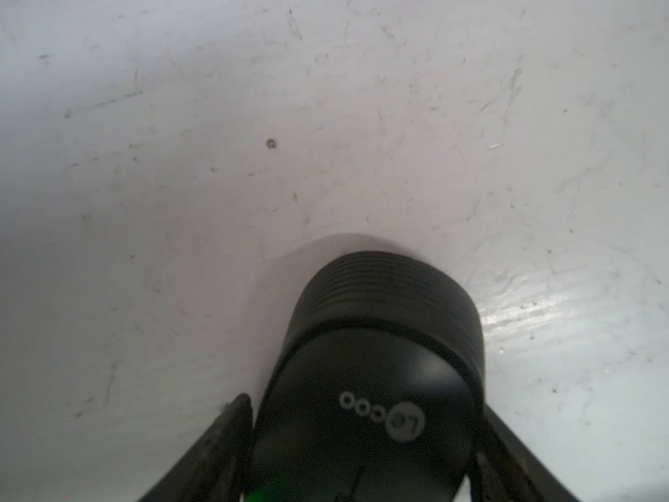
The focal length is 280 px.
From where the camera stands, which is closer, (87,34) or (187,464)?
(187,464)

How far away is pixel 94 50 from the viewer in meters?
0.097

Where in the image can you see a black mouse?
(380, 326)

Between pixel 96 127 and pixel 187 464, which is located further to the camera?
pixel 96 127

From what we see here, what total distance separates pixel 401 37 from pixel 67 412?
0.169 m

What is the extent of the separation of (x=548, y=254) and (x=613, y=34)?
0.210 ft

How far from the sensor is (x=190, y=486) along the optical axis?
64 millimetres

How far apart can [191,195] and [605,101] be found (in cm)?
13.4

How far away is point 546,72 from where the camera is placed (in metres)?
0.080

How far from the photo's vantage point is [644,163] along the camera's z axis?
0.260 feet

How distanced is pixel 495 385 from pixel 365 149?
0.085m

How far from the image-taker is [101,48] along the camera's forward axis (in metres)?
0.097

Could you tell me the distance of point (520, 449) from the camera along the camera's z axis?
67 mm

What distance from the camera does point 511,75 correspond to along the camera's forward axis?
8.2cm

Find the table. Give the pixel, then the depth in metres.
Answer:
(127, 173), 0.100 metres

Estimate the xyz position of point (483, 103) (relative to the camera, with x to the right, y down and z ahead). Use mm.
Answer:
(46, -43, 84)

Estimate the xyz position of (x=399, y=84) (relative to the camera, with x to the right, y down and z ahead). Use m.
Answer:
(0.021, -0.049, 0.086)

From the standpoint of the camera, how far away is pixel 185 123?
96 mm
